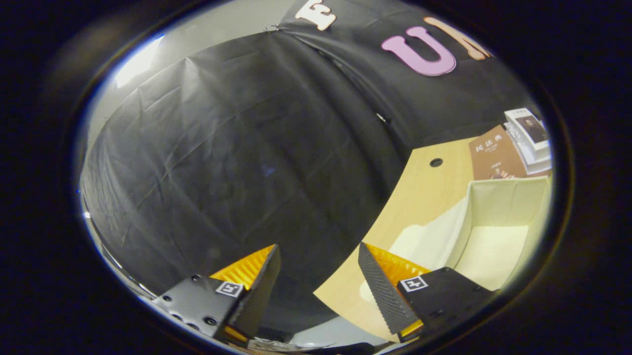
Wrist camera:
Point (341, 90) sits 70.4 cm from the camera.
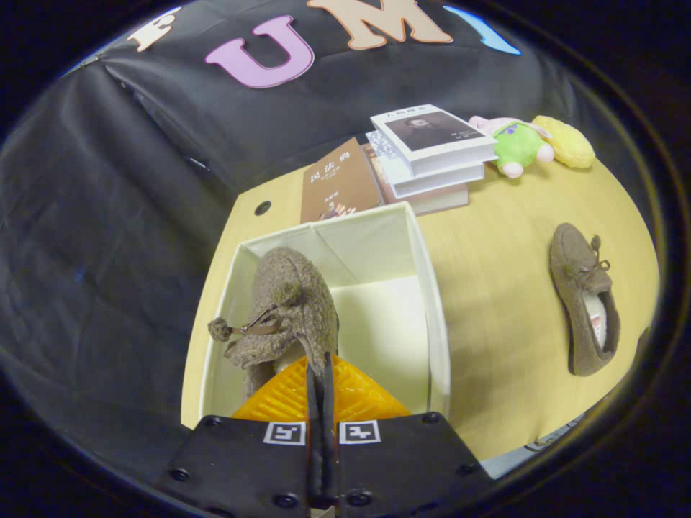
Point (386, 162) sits 39.4 cm from the camera.
